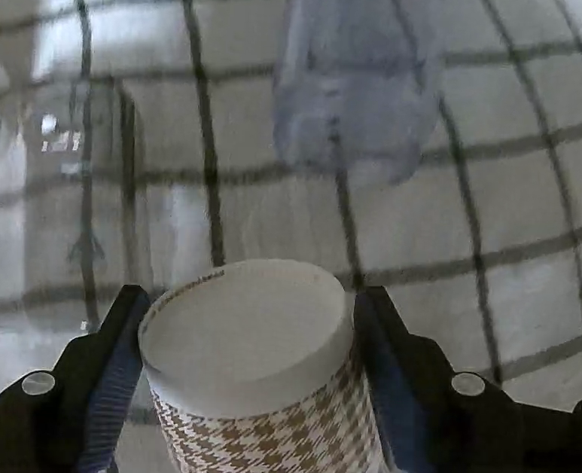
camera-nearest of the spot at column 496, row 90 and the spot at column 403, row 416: the spot at column 403, row 416
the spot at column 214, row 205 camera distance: 19.7 cm
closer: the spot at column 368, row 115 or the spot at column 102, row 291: the spot at column 368, row 115
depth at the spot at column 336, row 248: 19.8 cm
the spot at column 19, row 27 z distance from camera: 20.6 cm
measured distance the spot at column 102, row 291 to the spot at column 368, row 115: 13.0 cm
